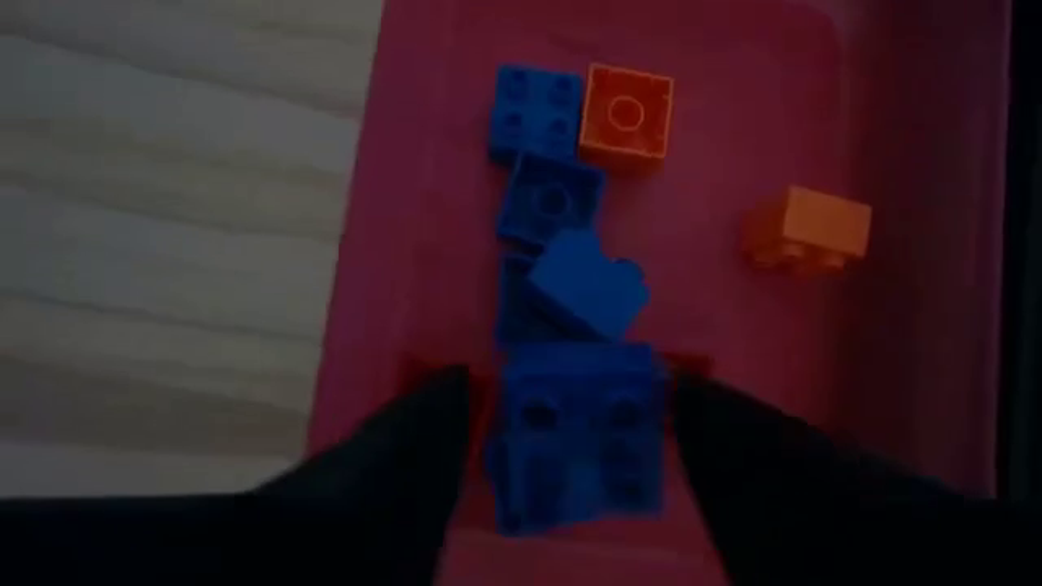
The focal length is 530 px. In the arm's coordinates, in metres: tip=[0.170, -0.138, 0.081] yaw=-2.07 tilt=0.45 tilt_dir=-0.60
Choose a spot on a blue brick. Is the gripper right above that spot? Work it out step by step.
Blue brick: at (580, 432)
Where the gripper would land: (572, 382)
Gap right in the image: about 0.002 m
Gap up in the image: about -0.010 m
Image right, in the arm's axes = (cos(yaw), sin(yaw)) = (cos(-2.07), sin(-2.07)) = (-0.479, -0.878)
Image up, in the arm's axes = (-sin(yaw), cos(yaw)) = (0.878, -0.479)
Move = gap right * image right + gap up * image up = 0.002 * (-0.479, -0.878) + (-0.010) * (0.878, -0.479) = (-0.010, 0.003) m
Goal = tip + move = (0.170, -0.138) + (-0.010, 0.003) = (0.160, -0.135) m
Length of the move = sqrt((-0.010)^2 + 0.003^2) = 0.010 m
Lined up (within 0.02 m)? 0.010 < 0.02, so yes
